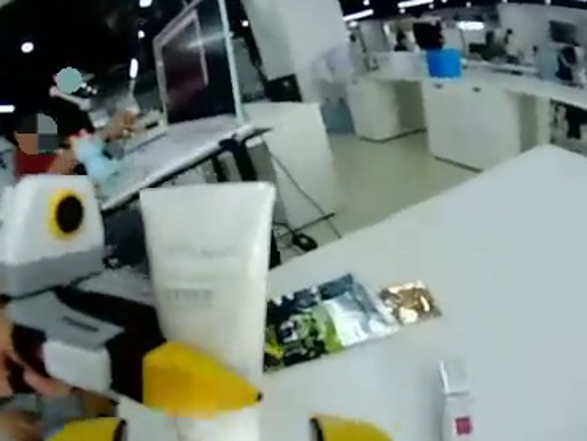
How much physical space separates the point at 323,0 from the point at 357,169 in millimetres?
2835

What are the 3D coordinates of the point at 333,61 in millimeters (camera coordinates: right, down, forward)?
(575, -1968, 3794)

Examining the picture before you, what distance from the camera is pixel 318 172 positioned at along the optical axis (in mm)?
2124

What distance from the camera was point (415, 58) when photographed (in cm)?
283.1

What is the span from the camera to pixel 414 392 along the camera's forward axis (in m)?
0.257

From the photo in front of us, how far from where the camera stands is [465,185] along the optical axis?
2.014ft

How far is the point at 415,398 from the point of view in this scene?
251mm

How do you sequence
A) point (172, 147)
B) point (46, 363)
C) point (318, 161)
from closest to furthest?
point (46, 363) < point (172, 147) < point (318, 161)

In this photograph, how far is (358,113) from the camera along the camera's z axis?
365.9 cm

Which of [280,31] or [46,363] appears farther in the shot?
[280,31]

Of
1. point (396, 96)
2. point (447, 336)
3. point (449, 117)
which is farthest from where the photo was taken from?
point (396, 96)

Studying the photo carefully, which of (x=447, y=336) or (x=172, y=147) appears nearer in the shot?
(x=447, y=336)

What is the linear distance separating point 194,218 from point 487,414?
0.916 ft

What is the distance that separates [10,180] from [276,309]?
0.323 metres

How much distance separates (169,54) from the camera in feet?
2.022

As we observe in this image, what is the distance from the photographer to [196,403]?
111 mm

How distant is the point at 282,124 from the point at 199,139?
147.2 centimetres

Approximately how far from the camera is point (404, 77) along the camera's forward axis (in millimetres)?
2978

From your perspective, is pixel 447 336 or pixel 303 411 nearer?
pixel 303 411

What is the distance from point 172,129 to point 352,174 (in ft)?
7.714

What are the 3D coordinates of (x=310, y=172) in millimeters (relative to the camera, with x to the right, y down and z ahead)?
(116, -301, 2097)

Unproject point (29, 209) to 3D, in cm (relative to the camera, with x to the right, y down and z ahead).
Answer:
(-13.2, -1.1, 13.1)

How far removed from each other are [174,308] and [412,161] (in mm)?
3123
